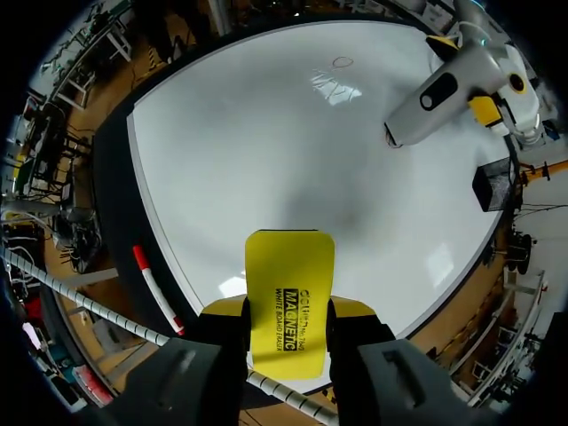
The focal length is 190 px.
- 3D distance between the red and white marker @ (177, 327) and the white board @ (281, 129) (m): 0.30
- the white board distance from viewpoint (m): 0.22
